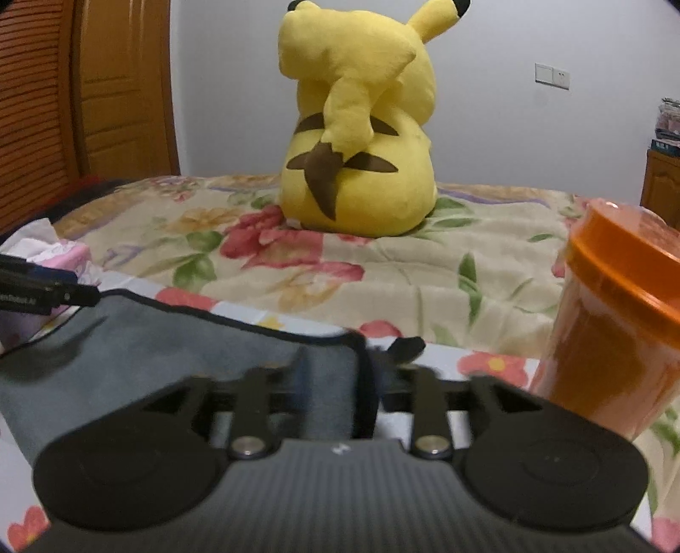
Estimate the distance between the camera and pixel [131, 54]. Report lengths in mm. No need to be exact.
1028 mm
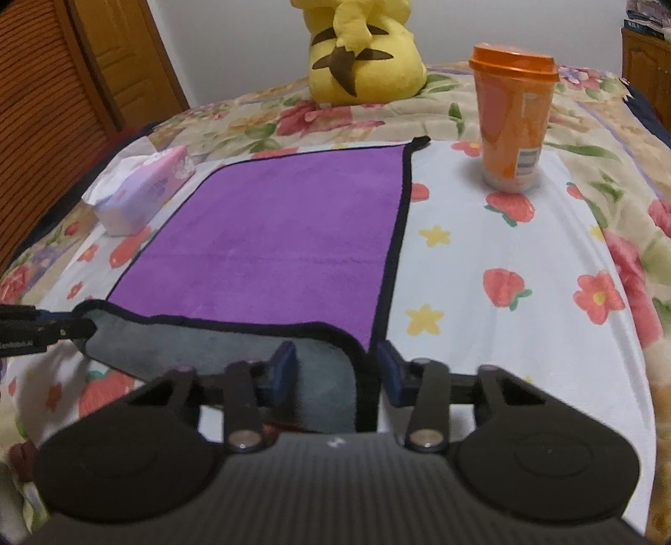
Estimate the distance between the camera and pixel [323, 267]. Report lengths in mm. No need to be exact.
236 mm
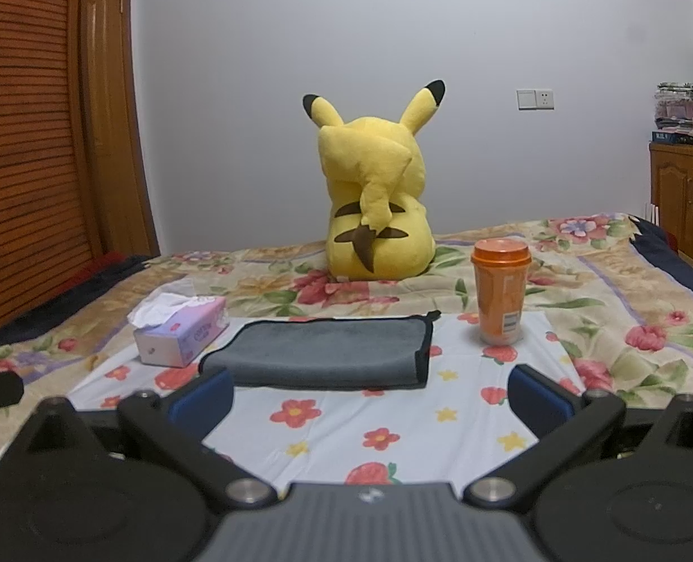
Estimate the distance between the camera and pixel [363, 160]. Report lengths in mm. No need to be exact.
804 mm
